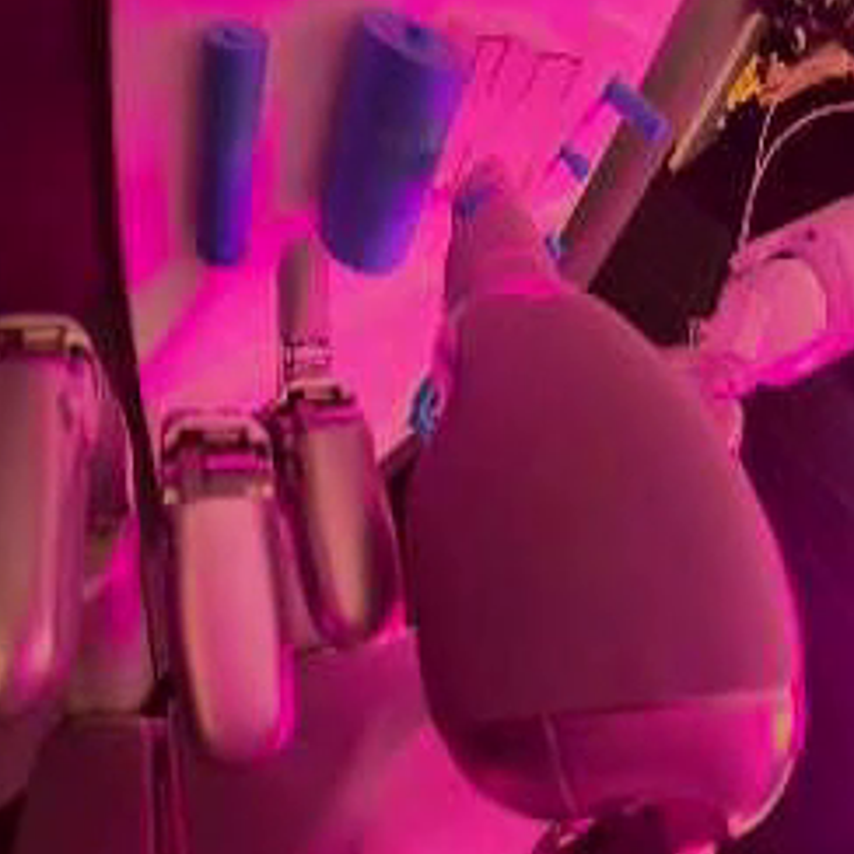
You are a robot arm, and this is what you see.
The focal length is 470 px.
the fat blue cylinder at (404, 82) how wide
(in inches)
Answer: 1.2 inches
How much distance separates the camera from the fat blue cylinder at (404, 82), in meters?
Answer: 0.111 meters
